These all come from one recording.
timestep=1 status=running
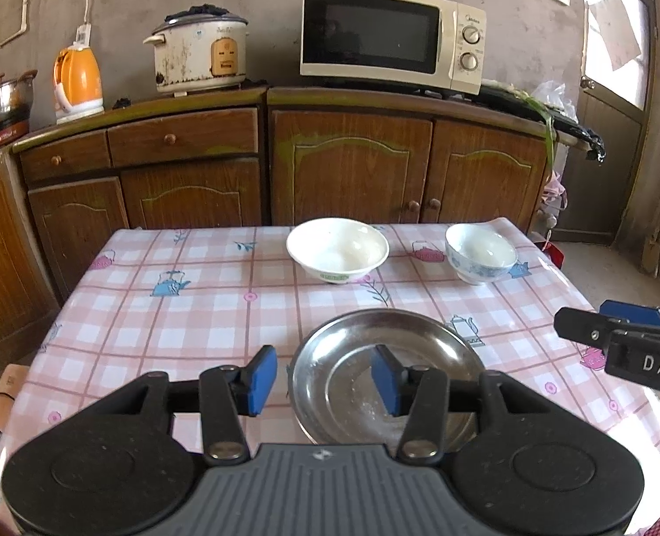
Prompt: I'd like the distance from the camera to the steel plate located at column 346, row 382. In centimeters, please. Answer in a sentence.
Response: That's 34.6 centimeters.

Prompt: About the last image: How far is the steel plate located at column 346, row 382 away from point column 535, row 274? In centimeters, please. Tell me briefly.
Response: About 42.7 centimeters, straight-line.

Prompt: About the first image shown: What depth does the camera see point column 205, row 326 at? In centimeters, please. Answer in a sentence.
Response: I'd say 40.6 centimeters.

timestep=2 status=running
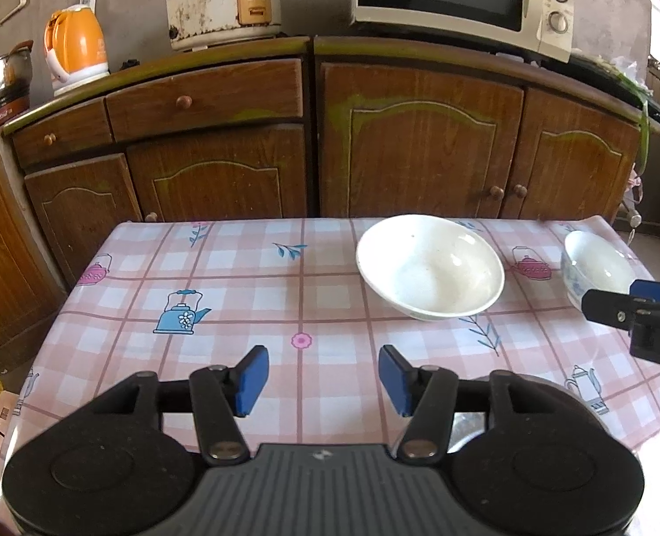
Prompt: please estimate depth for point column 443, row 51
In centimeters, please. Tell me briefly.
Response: Maybe 43.0 centimeters.

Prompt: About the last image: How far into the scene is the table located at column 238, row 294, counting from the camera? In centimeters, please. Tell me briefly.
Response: 35.1 centimeters from the camera.

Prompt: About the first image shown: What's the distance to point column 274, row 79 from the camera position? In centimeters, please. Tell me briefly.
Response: 102.2 centimeters from the camera.

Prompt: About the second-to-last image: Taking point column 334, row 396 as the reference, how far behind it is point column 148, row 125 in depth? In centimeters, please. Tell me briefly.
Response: Roughly 27.8 centimeters farther from the camera.

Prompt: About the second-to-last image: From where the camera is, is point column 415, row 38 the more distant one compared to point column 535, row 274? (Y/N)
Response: Y

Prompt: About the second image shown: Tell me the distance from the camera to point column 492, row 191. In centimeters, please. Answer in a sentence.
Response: It's 58.2 centimeters away.

